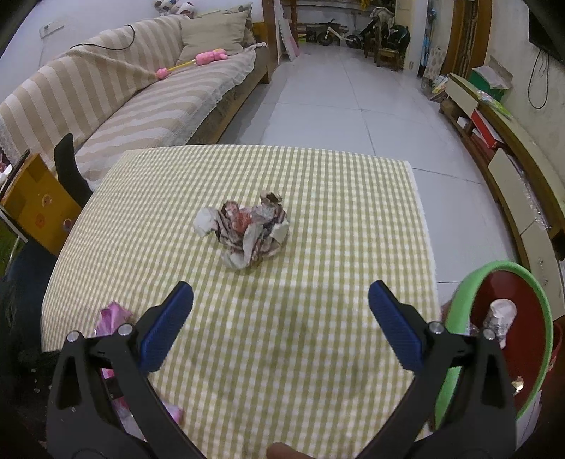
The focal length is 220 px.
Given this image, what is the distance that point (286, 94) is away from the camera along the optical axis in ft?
4.60

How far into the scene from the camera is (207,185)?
27.0cm

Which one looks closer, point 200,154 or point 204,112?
point 200,154

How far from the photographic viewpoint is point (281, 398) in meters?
0.13

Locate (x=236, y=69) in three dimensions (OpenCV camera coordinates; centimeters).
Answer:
(-22.8, -76.7, 87.2)

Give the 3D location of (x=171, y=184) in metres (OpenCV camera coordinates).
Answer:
(-0.157, -0.053, 0.277)

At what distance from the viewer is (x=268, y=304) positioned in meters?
0.18

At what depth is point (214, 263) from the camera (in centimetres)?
20.8

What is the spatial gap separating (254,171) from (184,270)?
15.5cm

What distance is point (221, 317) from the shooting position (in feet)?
0.58

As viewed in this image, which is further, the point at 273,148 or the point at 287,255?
the point at 273,148

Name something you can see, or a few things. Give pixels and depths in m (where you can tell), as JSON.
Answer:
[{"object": "yellow checked cloth", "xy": [317, 176], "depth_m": 0.270}, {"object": "green-rimmed red bin", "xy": [494, 275]}, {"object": "crumpled paper ball", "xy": [247, 232], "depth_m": 0.180}, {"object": "yellow box", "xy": [38, 208]}, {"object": "striped sofa", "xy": [117, 105], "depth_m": 0.711}]

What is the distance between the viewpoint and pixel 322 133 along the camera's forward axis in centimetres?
107.3

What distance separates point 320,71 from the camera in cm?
176.9

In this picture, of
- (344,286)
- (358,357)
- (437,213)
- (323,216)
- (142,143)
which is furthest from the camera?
(437,213)

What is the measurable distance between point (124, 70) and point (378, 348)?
1316mm

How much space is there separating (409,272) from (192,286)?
0.22 meters

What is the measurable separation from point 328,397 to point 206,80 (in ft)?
3.28
